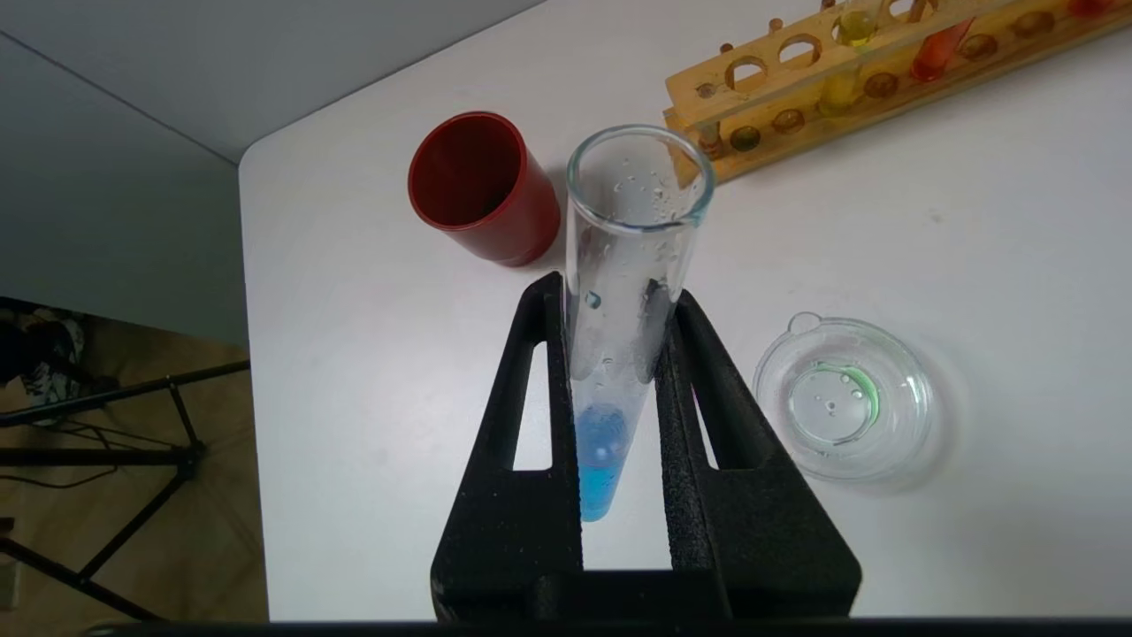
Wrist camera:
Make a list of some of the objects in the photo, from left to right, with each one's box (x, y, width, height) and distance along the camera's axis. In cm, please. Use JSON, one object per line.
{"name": "red plastic cup", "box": [408, 111, 152, 155], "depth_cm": 41.6}
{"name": "wooden test tube rack", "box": [664, 0, 468, 182], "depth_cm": 31.8}
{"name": "red liquid test tube", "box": [911, 18, 64, 64], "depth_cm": 34.6}

